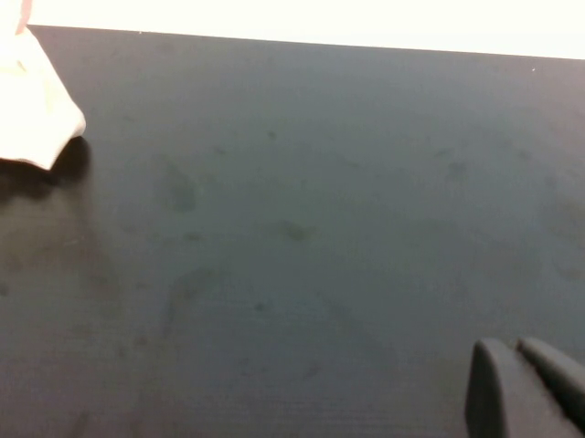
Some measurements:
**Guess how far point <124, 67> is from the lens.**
Maybe 51.1 centimetres.

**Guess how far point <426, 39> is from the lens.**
About 61.6 centimetres from the camera.

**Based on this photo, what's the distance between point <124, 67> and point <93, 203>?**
About 20.0 centimetres, straight-line.

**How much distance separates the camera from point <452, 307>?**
It's 32.1 centimetres away.

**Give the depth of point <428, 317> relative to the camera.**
31.4 centimetres or so.

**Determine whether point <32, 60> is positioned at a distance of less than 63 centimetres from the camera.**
Yes

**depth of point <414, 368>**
28.8 centimetres from the camera.

